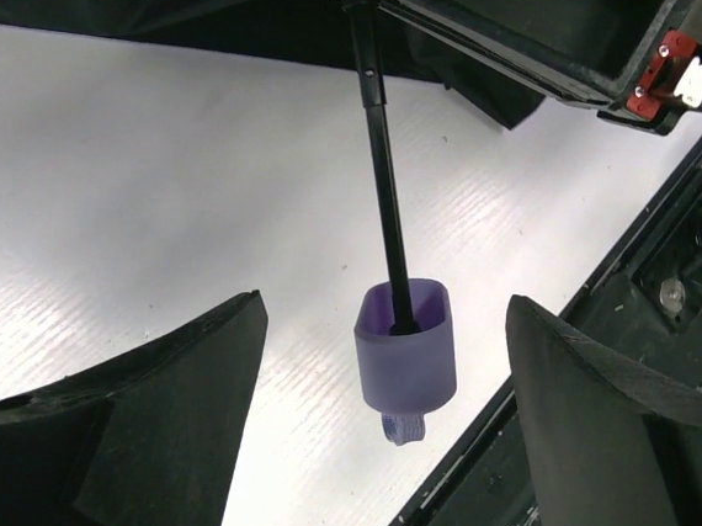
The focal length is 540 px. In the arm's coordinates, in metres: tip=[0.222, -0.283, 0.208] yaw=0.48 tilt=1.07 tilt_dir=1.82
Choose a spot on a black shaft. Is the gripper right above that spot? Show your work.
Black shaft: at (359, 4)
Spot straight below the gripper: (371, 304)
Offset right in the picture ≈ -0.015 m
Offset up in the picture ≈ 0.075 m
Picture right, in the arm's axes = (cos(yaw), sin(yaw)) = (cos(0.48), sin(0.48)) = (0.887, 0.462)
Picture up, in the arm's axes = (-sin(yaw), cos(yaw)) = (-0.462, 0.887)
Move = offset right × picture right + offset up × picture up = -0.015 × (0.887, 0.462) + 0.075 × (-0.462, 0.887) = (-0.048, 0.060) m
Goal = tip + move = (0.222, -0.283) + (-0.048, 0.060) = (0.174, -0.223) m
Length of the move = √((-0.048)² + 0.060²) = 0.077 m
Lined up (within 0.02 m)? 0.077 ≥ 0.02, so no
